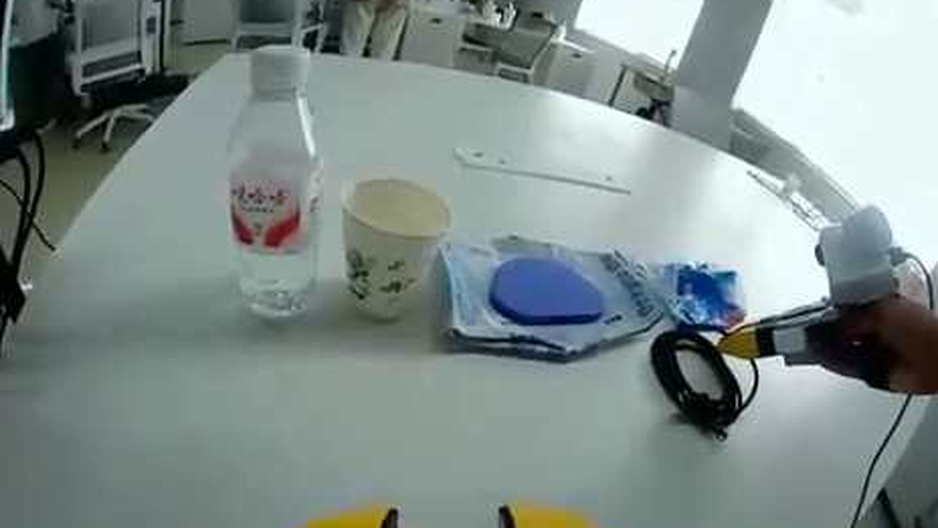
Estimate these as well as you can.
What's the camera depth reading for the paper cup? about 250 millimetres
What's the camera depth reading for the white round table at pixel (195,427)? about 209 millimetres
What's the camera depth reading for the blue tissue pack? about 419 millimetres
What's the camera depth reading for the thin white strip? about 585 millimetres
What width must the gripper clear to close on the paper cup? about 60 millimetres
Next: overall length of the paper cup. about 98 millimetres
